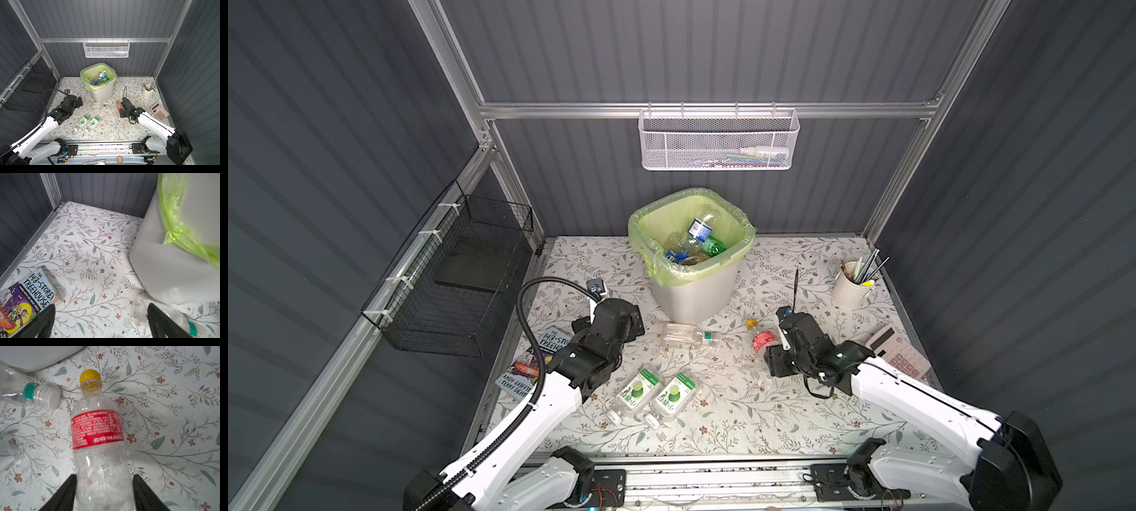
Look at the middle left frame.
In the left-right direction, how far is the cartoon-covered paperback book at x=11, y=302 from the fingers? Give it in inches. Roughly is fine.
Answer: left 9 in
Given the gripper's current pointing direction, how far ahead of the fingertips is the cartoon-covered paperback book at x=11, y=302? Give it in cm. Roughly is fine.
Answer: about 11 cm
